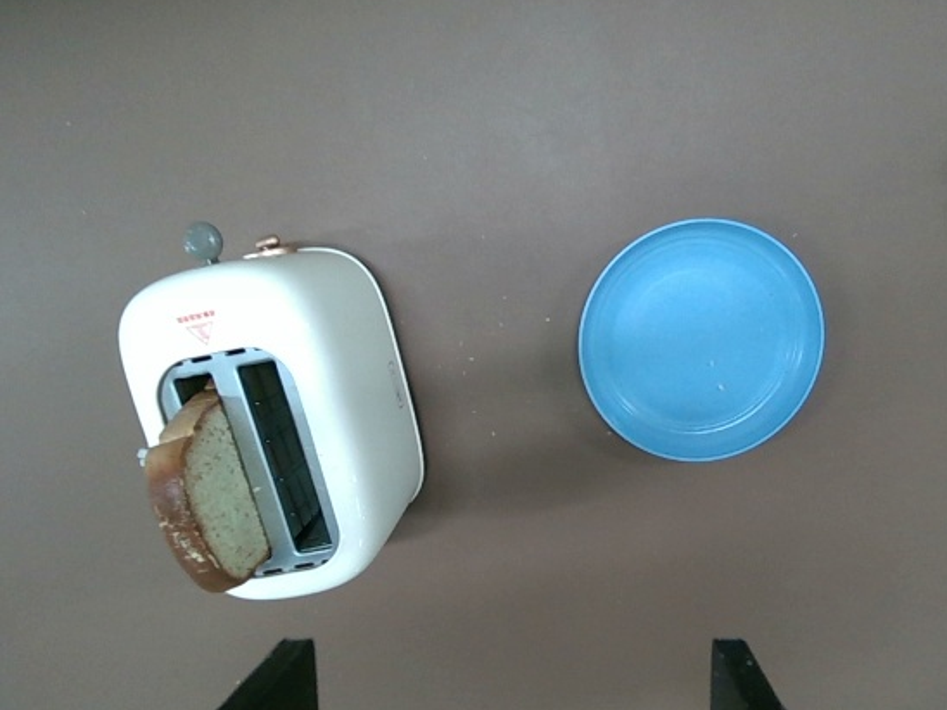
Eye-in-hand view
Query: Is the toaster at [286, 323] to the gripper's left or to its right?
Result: Going by the photo, left.
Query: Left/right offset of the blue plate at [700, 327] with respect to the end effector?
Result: 12.7 centimeters right, more or less.
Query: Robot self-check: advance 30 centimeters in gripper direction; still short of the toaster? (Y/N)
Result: N
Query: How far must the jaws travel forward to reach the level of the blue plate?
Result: 39.6 centimeters ahead.
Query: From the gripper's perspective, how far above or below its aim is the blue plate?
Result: Around 8.7 centimeters up, I think.
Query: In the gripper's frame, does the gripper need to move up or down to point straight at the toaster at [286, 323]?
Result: Move the gripper up.
